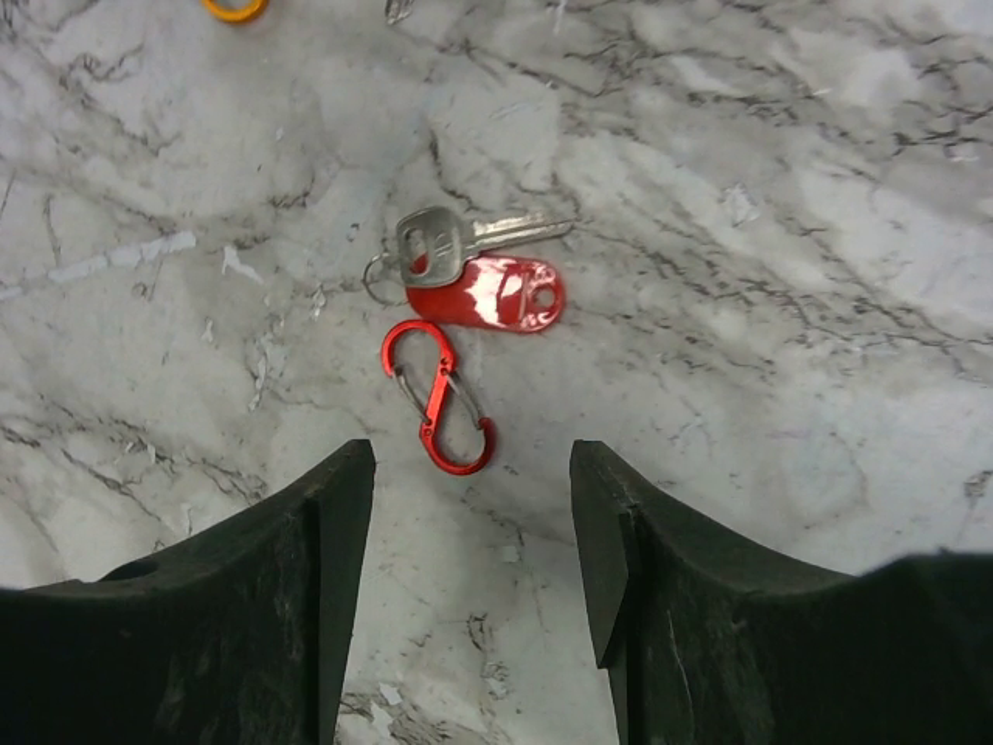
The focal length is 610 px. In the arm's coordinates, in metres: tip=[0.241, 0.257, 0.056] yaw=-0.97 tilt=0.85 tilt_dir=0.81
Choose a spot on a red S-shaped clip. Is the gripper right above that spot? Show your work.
Red S-shaped clip: at (446, 379)
Going straight down, the gripper lands at: (505, 427)
Offset right in the picture ≈ -0.017 m
Offset up in the picture ≈ 0.015 m
Picture right, in the arm's axes = (cos(yaw), sin(yaw)) = (cos(-0.97), sin(-0.97)) = (0.565, -0.825)
Picture up, in the arm's axes = (-sin(yaw), cos(yaw)) = (0.825, 0.565)
Move = offset right · picture right + offset up · picture up = -0.017 · (0.565, -0.825) + 0.015 · (0.825, 0.565) = (0.003, 0.022) m
Target = tip + move = (0.241, 0.257) + (0.003, 0.022) = (0.244, 0.279) m
Length of the move = √(0.003² + 0.022²) = 0.022 m
Lined up (within 0.02 m)? 0.022 ≥ 0.02, so no
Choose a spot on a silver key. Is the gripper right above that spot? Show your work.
Silver key: at (432, 233)
Going straight down, the gripper lands at: (505, 427)
Offset right in the picture ≈ -0.021 m
Offset up in the picture ≈ 0.059 m
Picture right, in the arm's axes = (cos(yaw), sin(yaw)) = (cos(-0.97), sin(-0.97)) = (0.565, -0.825)
Picture up, in the arm's axes = (-sin(yaw), cos(yaw)) = (0.825, 0.565)
Move = offset right · picture right + offset up · picture up = -0.021 · (0.565, -0.825) + 0.059 · (0.825, 0.565) = (0.037, 0.051) m
Target = tip + move = (0.241, 0.257) + (0.037, 0.051) = (0.278, 0.308) m
Length of the move = √(0.037² + 0.051²) = 0.063 m
Lined up (within 0.02 m)? 0.063 ≥ 0.02, so no
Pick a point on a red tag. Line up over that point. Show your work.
Red tag: at (505, 294)
Going straight down, the gripper lands at: (505, 427)
Offset right in the picture ≈ 0.001 m
Offset up in the picture ≈ 0.040 m
Picture right, in the arm's axes = (cos(yaw), sin(yaw)) = (cos(-0.97), sin(-0.97)) = (0.565, -0.825)
Picture up, in the arm's axes = (-sin(yaw), cos(yaw)) = (0.825, 0.565)
Move = offset right · picture right + offset up · picture up = 0.001 · (0.565, -0.825) + 0.040 · (0.825, 0.565) = (0.034, 0.022) m
Target = tip + move = (0.241, 0.257) + (0.034, 0.022) = (0.275, 0.279) m
Length of the move = √(0.034² + 0.022²) = 0.040 m
Lined up to begin with (within 0.02 m)? 0.040 ≥ 0.02, so no
